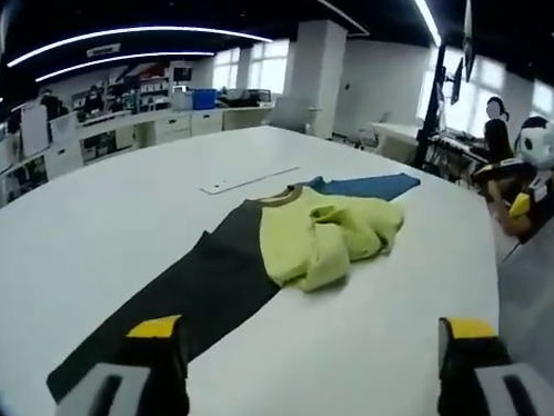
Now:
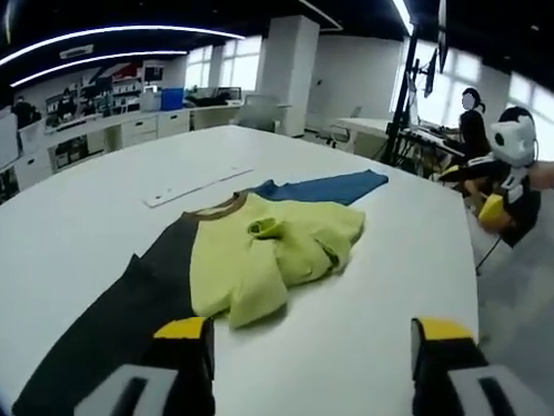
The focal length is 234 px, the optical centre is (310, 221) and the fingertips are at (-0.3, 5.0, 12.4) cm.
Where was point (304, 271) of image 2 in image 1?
[361, 250]
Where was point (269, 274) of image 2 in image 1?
[338, 247]
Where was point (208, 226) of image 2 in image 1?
[271, 211]
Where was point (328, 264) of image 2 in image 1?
[379, 245]
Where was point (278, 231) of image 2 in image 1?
[337, 217]
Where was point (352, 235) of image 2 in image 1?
[395, 224]
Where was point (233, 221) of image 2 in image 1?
[295, 208]
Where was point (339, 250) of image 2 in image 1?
[388, 235]
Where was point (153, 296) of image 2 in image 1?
[232, 265]
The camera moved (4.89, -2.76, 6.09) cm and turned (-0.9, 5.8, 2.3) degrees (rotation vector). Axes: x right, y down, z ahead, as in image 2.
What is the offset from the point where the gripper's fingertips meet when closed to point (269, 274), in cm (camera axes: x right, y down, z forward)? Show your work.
In image 1: (338, 247)
Lens distortion: small
Without the rotation = (338, 247) rotated by (0.9, -5.8, -2.3) degrees = (315, 242)
Disparity in x = 315 - 269 = 46 px
Pixels from centre = 315 - 310 = 5 px
Depth = (focal length * move right - pixels from centre * move ahead) / disparity = (234 * 4.89 - 5 * 6.09) / 46 = (1144.26 - 30.45) / 46 = 1113.81 / 46 = 24.2 cm
Right of the camera: about -4.4 cm
Down from the camera: about 5.6 cm
Offset = (right, down, depth) - fingertips = (-4.4, 5.6, 24.2) - (-0.3, 5.0, 12.4) = (-4.1, 0.6, 11.8) cm
Is that point where the fingertips would close? no
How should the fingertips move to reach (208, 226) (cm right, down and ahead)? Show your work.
In image 1: (271, 211)
Lens distortion: too large to triangulate
Depth by eye: about 33.7 cm
Right of the camera: about -15.8 cm
Down from the camera: about 0.8 cm
Offset = (right, down, depth) - fingertips = (-15.8, 0.8, 33.7) - (-0.3, 5.0, 12.4) = (-15.5, -4.2, 21.3) cm
Is that point where the fingertips would close? no
